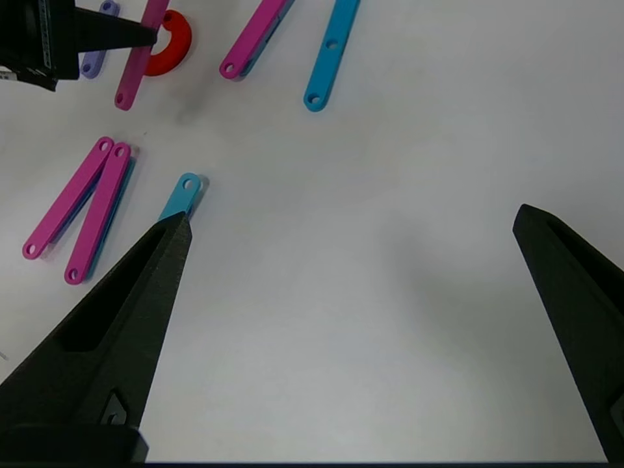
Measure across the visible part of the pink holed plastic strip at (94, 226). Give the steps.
Physical size ≈ 12.9 cm
Edge pixels: (73, 284), (125, 143)
Size in pixels = √((125 - 73)² + (284 - 143)²) = 150 px
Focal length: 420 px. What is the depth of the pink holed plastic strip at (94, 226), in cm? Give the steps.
Distance = focal length × physical size / size in pixels = 420 × 12.9 / 150 = 36.1 cm
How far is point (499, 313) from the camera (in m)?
0.266
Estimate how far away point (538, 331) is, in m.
0.258
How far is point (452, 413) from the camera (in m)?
0.259
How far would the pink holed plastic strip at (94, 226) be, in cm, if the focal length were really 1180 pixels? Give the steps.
Distance = focal length × physical size / size in pixels = 1180 × 12.9 / 150 = 101.5 cm
